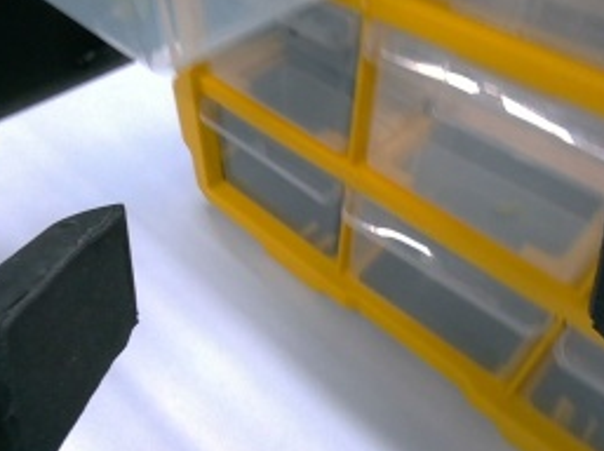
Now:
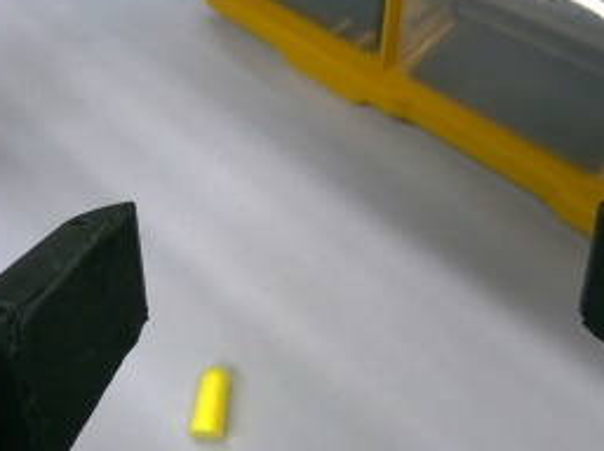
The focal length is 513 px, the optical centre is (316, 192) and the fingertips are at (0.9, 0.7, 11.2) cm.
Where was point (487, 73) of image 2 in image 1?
[414, 291]
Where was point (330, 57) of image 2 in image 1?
[298, 258]
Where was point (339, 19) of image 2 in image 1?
[308, 222]
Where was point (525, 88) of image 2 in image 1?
[440, 307]
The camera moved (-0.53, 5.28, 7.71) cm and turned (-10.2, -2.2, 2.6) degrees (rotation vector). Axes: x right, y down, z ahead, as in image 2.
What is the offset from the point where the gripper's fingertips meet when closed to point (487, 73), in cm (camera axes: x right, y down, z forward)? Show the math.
Match in image 1: (414, 291)
Lens distortion: small
With the camera's turn undone = (414, 291) rotated by (10.2, 2.2, -2.6) degrees = (435, 194)
Shift in y = 194 - 73 = 121 px
Pixels from centre = 194 - 192 = 2 px
Depth = (focal length * move down - pixels from centre * move ahead) / shift = (513 * 5.28 - 2 * 7.71) / 121 = (2708.64 - 15.42) / 121 = 2693.22 / 121 = 22.3 cm
Right of the camera = (x - centre x) * depth / focal length = (487 - 316) * 22.3 / 513 = 7.4 cm
Down from the camera = (y - centre y) * depth / focal length = (73 - 192) * 22.3 / 513 = -5.2 cm
From the fingertips = (right, down, depth) - fingertips = (7.4, -5.2, 22.3) - (0.9, 0.7, 11.2) = (6.5, -5.9, 11.1) cm
If I closed now, would that point be between the fingertips? no
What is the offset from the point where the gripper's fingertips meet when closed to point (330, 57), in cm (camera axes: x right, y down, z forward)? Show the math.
Match in image 1: (298, 258)
Lens distortion: small
With the camera's turn undone = (298, 258) rotated by (10.2, 2.2, -2.6) degrees = (319, 167)
Shift in y = 167 - 57 = 110 px
Pixels from centre = 167 - 192 = -25 px
Depth = (focal length * move down - pixels from centre * move ahead) / shift = (513 * 5.28 - (-25) * 7.71) / 110 = (2708.64 - (-192.75)) / 110 = 2901.39 / 110 = 26.4 cm
Right of the camera = (x - centre x) * depth / focal length = (330 - 316) * 26.4 / 513 = 0.7 cm
Down from the camera = (y - centre y) * depth / focal length = (57 - 192) * 26.4 / 513 = -6.9 cm
From the fingertips = (right, down, depth) - fingertips = (0.7, -6.9, 26.4) - (0.9, 0.7, 11.2) = (-0.2, -7.6, 15.2) cm
If I closed now, would that point be between the fingertips? no
